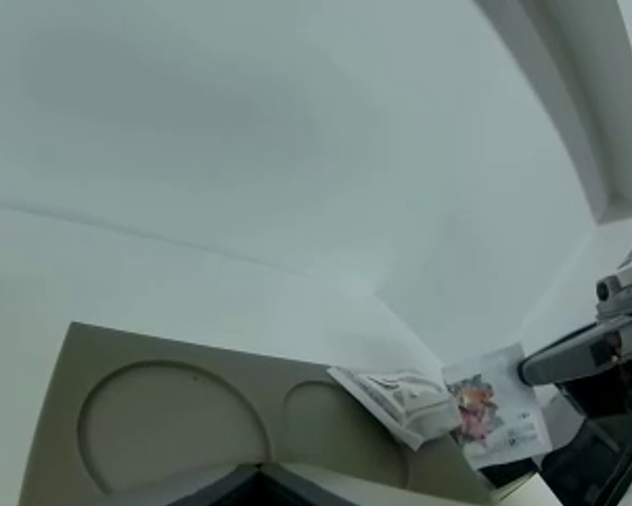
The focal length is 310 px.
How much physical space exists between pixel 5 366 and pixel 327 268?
0.503m

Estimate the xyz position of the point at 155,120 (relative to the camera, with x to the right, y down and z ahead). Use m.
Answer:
(-0.190, -0.172, 0.354)

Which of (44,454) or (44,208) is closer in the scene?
(44,454)

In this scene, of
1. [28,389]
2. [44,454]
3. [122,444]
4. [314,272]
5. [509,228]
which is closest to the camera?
[44,454]

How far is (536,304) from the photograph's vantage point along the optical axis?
937 mm

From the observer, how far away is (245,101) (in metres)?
0.400

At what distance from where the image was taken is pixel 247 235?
0.482 metres

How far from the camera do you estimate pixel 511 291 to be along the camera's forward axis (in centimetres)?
96.6

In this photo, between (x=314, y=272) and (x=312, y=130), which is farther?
(x=314, y=272)

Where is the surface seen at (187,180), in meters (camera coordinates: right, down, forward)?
(-0.169, -0.102, 0.404)

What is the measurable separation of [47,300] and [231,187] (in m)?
0.287

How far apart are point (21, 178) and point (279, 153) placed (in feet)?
1.132

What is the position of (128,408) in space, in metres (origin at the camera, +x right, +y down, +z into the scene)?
(-0.073, 0.061, 0.100)

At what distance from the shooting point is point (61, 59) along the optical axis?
0.888 ft

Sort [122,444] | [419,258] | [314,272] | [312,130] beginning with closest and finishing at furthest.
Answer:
1. [122,444]
2. [312,130]
3. [314,272]
4. [419,258]

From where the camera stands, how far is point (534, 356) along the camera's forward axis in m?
0.245

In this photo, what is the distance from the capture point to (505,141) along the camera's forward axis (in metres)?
0.669

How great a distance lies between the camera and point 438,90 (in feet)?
1.752

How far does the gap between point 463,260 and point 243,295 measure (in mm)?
605

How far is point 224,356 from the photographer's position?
0.159 m

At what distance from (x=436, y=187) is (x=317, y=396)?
1.817 ft

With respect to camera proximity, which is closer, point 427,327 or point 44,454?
point 44,454

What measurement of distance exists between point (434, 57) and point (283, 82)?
10.76 inches
